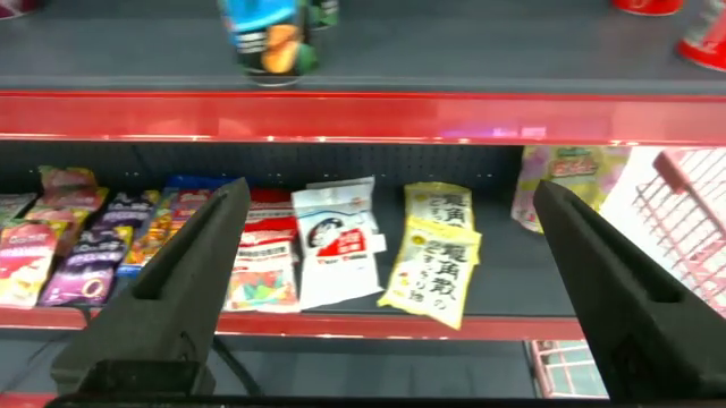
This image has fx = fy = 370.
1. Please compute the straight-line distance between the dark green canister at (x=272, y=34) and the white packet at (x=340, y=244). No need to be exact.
Roughly 424 mm in a straight line.
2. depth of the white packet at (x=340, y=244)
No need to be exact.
Around 648 mm.
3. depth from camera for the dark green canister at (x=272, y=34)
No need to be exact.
Close to 270 mm.
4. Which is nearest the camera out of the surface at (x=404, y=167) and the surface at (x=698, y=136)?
The surface at (x=698, y=136), I think.
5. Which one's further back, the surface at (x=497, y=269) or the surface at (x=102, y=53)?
The surface at (x=497, y=269), it's more distant.
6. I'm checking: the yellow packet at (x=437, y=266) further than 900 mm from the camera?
no
